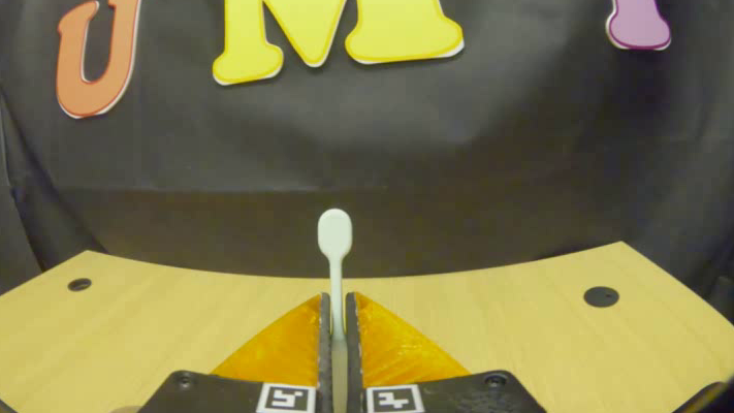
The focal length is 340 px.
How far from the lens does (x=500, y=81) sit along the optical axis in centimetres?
35.3

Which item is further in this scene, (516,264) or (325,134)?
(516,264)

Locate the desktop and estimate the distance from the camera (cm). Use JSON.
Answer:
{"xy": [556, 351], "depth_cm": 29.5}

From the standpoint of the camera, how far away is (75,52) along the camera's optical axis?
0.397 metres

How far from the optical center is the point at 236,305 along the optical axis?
445 millimetres

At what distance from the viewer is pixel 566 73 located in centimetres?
33.3

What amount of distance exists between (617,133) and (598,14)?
0.617ft

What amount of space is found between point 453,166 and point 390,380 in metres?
0.350

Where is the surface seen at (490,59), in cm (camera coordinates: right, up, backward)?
(15.6, 19.6, -34.5)

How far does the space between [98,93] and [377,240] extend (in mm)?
573

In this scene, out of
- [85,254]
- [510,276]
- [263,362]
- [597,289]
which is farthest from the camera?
[85,254]

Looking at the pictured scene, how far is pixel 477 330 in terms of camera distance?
1.191 ft

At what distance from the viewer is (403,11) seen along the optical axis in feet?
1.117

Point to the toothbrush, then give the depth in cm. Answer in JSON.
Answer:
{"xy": [332, 253], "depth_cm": 16.9}

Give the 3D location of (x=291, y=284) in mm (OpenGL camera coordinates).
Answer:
(-115, -142, -499)

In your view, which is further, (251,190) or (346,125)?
(251,190)

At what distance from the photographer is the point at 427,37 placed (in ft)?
1.143

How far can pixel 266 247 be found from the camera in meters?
0.487

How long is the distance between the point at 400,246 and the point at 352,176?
0.135 meters
